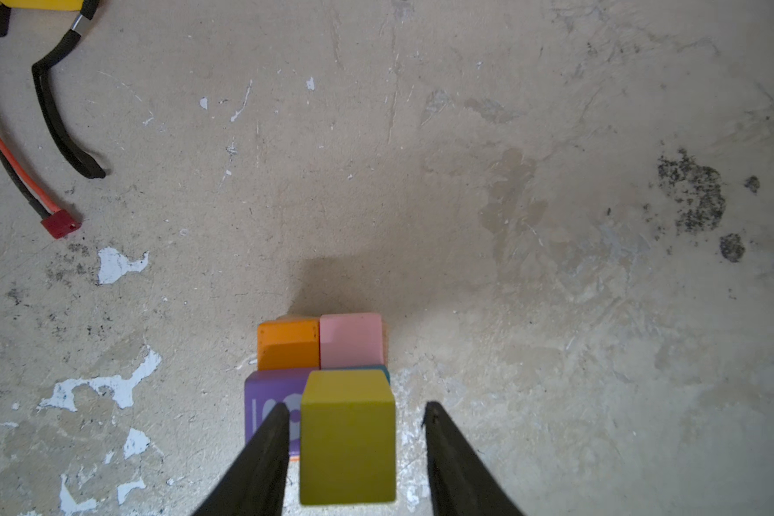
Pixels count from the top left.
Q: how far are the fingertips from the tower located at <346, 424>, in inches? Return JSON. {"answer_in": 0.5}
